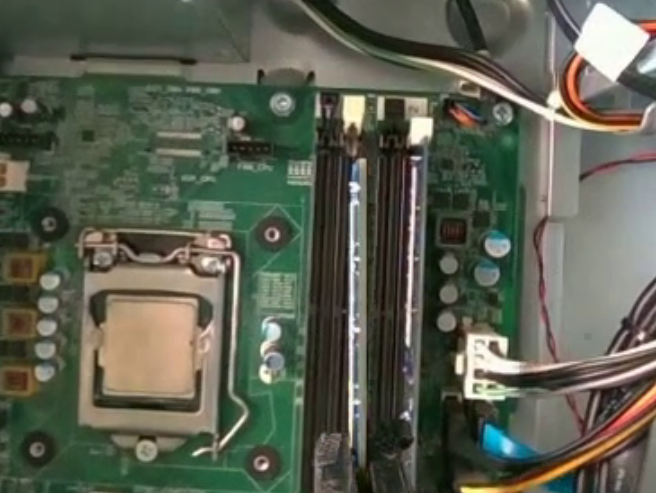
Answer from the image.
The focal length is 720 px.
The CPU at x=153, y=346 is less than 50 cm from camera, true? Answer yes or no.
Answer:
Yes.
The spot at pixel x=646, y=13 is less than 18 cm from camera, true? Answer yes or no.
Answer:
No.
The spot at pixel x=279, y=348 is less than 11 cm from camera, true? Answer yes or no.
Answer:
No.
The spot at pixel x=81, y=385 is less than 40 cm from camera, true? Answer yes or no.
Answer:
Yes.
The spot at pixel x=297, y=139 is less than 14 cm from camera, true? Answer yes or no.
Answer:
No.
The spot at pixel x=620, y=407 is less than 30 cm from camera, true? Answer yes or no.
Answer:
Yes.
